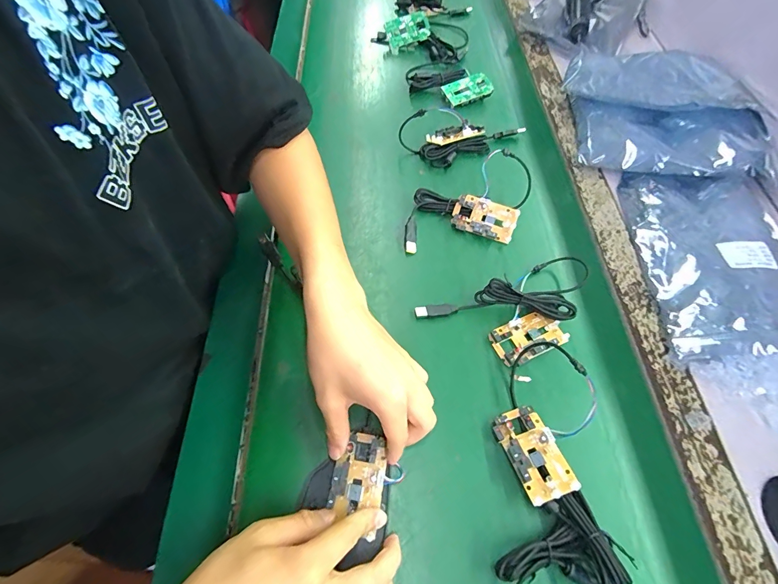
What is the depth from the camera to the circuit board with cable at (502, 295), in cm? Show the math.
Opposite edges: (417, 318), (577, 258)
Real span across the view ≈ 18.6 cm
Span in the image = √((577 - 417)² + (318 - 258)²) = 171 px
Focal length ≈ 370 px
Distance from the camera = focal length · real span / span in the image = 370 · 18.6 / 171 = 40.2 cm
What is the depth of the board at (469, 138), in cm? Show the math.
Opposite edges: (398, 136), (525, 128)
Real span across the view ≈ 19.1 cm
Span in the image = √((525 - 398)² + (136 - 128)²) = 127 px
Distance from the camera = focal length · real span / span in the image = 370 · 19.1 / 127 = 55.6 cm
